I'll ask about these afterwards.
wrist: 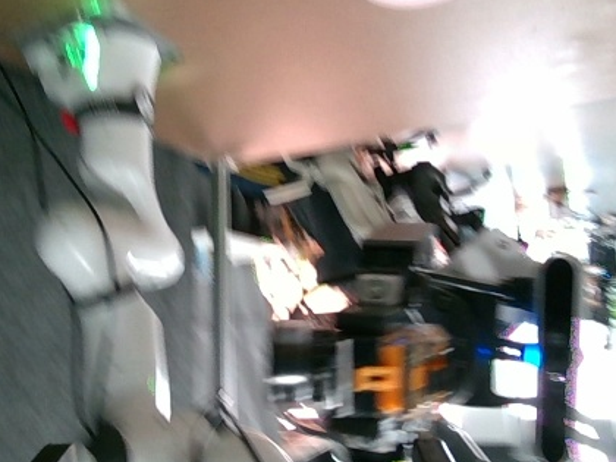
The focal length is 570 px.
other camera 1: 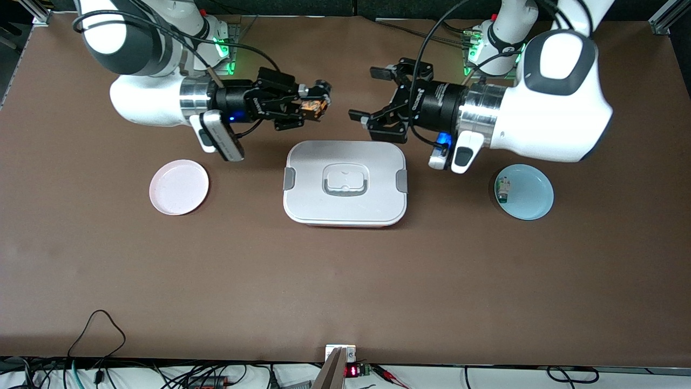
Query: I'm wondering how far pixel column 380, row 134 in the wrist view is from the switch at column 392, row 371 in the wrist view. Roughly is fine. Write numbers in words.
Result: One hundred twenty-six centimetres.
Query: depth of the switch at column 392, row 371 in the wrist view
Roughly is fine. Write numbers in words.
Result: Twenty-nine centimetres.
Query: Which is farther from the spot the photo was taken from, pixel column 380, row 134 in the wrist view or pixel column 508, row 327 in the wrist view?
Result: Pixel column 380, row 134 in the wrist view.
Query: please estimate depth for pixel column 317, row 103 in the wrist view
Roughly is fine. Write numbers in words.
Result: One hundred twenty-seven centimetres.
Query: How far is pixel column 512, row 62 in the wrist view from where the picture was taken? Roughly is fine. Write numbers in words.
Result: One hundred fourteen centimetres.
